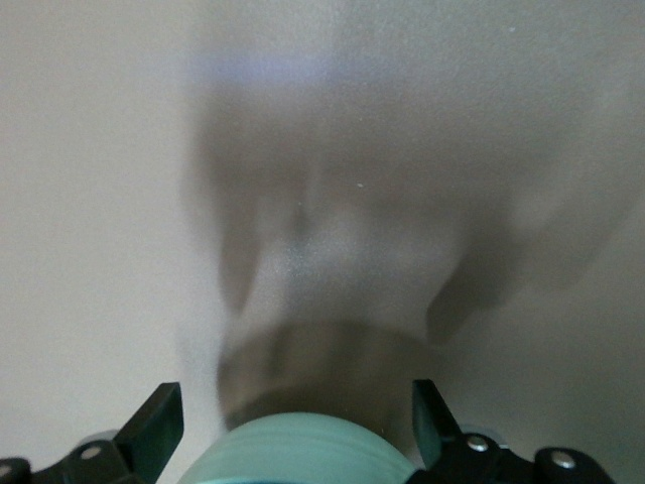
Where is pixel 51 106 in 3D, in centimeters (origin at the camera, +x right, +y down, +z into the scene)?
(-10.3, -5.2, 14.5)

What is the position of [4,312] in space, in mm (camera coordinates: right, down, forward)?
(-164, 35, 198)

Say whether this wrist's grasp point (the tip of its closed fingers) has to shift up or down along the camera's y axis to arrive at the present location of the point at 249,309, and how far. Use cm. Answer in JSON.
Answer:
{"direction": "up", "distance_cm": 3.1}

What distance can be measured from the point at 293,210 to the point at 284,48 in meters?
0.056

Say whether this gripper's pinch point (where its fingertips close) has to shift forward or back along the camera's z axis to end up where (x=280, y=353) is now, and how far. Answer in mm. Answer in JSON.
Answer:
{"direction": "forward", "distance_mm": 19}

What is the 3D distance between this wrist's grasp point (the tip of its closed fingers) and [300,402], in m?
0.038

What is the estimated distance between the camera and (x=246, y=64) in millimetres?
129

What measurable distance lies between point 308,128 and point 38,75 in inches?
3.98

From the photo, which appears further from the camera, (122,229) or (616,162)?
(122,229)

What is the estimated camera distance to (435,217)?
0.144 m

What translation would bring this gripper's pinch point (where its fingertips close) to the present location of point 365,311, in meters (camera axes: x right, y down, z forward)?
(0.028, -0.031, 0.002)

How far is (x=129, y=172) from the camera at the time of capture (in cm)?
15.3

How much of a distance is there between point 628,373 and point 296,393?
14.6 centimetres

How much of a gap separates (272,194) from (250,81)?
0.040 metres

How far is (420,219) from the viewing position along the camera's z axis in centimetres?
14.5

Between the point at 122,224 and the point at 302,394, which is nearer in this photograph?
the point at 122,224

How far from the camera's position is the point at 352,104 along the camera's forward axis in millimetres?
130

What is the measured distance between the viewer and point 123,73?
0.136 metres

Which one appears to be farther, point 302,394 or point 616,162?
point 302,394

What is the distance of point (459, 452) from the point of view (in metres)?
0.101

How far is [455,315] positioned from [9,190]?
0.195m

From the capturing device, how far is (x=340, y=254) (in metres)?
0.156

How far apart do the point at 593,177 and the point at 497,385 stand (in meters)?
0.097

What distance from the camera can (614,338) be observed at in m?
0.155

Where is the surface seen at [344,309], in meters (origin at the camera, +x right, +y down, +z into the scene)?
(0.008, 0.028, 0.167)
